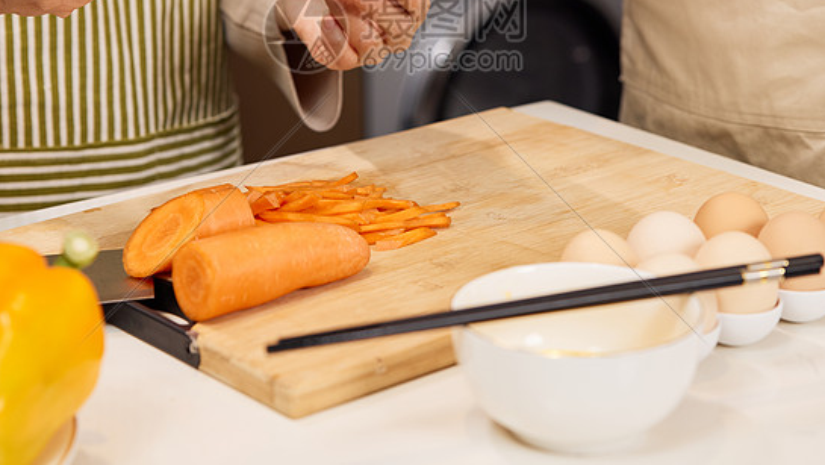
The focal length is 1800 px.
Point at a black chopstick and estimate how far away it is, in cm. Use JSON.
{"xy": [566, 299], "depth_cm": 85.3}
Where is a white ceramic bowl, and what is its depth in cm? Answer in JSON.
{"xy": [577, 359], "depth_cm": 80.7}
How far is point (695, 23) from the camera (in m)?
1.297
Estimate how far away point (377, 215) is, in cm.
109.4
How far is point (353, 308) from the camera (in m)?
0.980
